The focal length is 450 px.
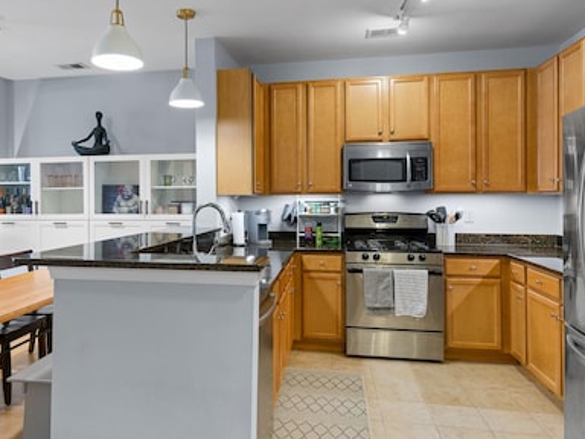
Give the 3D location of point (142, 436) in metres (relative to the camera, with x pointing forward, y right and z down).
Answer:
(1.86, -0.62, 0.89)

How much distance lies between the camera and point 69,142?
4.81 metres

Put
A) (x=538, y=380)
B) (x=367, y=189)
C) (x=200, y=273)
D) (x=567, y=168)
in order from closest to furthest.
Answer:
(x=200, y=273) → (x=567, y=168) → (x=538, y=380) → (x=367, y=189)

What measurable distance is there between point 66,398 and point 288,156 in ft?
9.38

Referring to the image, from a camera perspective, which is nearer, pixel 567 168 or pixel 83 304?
pixel 83 304

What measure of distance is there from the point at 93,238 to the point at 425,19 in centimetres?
365

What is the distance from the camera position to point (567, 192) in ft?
7.48

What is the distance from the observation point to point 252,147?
3629mm

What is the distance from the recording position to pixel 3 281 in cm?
300

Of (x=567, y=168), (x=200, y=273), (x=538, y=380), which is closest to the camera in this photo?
(x=200, y=273)

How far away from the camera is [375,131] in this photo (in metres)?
4.13

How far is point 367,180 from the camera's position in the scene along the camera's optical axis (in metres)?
4.14

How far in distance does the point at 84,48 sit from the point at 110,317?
9.67 feet

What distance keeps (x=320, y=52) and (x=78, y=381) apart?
3.37 meters

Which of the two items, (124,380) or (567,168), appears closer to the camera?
(124,380)

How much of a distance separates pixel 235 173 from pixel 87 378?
210 centimetres

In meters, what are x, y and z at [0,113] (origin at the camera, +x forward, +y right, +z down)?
(4.69, -3.35, -1.21)

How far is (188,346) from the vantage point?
5.99 feet

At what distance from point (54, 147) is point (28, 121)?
0.46 metres

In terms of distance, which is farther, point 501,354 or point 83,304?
point 501,354

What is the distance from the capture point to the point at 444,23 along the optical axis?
3448 millimetres

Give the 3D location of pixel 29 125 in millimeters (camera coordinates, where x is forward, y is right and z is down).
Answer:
(4843, -3085, -1094)

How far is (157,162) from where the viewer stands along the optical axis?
441cm
